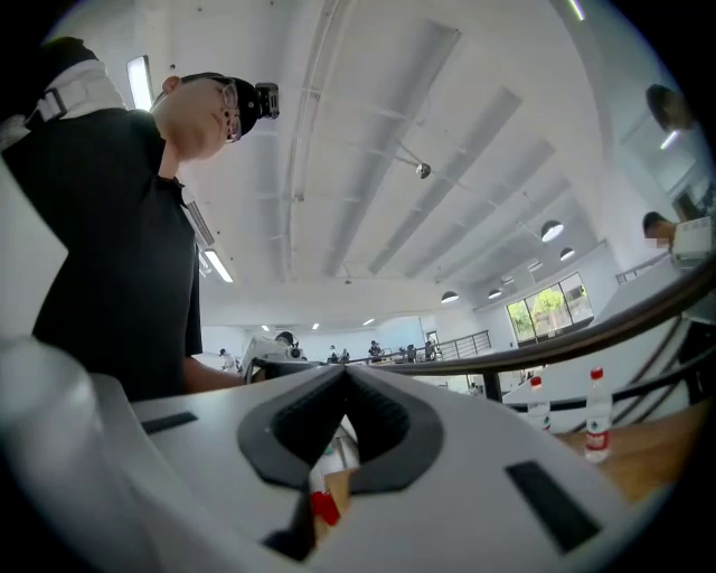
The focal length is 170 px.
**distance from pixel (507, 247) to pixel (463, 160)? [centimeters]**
387.0 cm

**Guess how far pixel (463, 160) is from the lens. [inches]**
88.1 in

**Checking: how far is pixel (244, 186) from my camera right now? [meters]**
2.046 m

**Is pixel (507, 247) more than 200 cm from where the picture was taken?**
Yes

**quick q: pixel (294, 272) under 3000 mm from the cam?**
No

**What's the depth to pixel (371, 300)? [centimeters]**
498.4 cm

